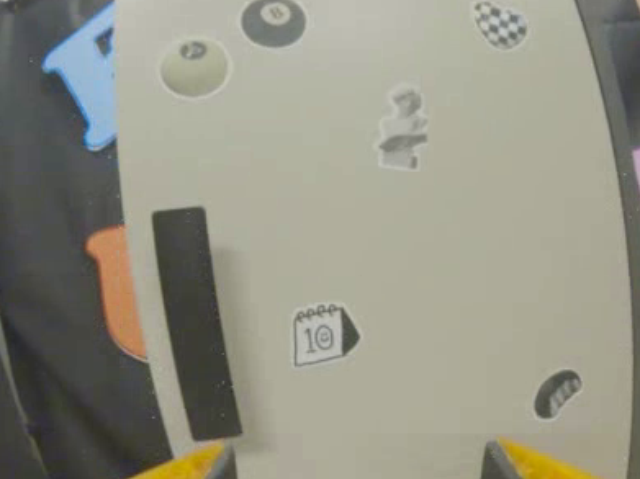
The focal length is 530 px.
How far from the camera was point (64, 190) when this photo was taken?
0.956 metres

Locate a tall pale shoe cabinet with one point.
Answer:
[395,221]

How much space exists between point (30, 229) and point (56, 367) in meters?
0.318

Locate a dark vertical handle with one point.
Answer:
[195, 321]

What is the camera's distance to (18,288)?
936 mm

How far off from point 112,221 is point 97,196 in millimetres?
64

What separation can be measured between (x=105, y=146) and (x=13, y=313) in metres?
0.430

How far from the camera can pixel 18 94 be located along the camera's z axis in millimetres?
947

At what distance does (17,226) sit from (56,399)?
1.358ft

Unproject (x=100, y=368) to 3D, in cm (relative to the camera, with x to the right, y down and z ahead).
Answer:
(-43.6, 29.1, 95.1)

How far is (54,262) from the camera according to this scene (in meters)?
0.948

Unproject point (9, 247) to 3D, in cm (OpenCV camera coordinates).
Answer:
(-63.1, 1.8, 93.6)

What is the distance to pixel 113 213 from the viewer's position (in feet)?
3.115

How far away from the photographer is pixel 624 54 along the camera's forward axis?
0.820 m

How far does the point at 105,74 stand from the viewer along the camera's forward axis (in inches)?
36.78

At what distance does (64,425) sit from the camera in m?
0.953
